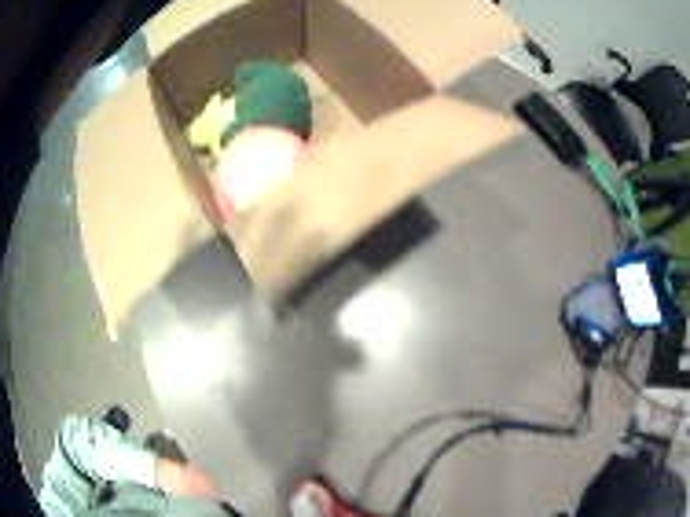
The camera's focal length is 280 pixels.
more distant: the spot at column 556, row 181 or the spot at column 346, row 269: the spot at column 556, row 181
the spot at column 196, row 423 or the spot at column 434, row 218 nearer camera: the spot at column 196, row 423
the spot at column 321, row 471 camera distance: 279 millimetres
